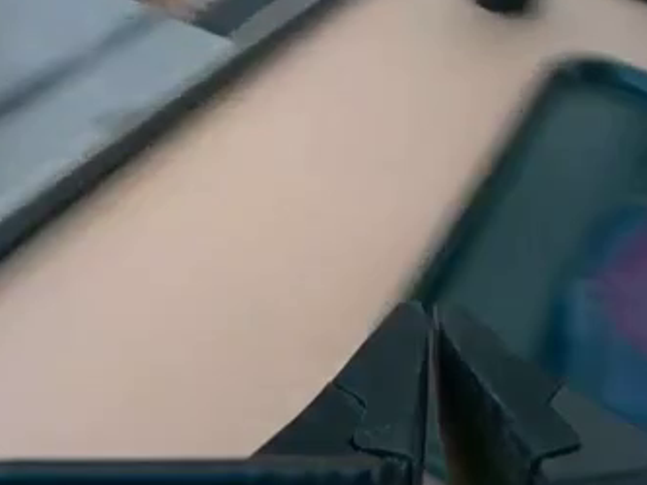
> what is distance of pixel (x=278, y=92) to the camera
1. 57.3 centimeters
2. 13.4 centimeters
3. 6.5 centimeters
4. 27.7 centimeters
1
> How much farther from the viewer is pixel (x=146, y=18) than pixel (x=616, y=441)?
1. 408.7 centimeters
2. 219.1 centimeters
2
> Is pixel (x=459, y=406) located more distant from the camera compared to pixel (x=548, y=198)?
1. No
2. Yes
1
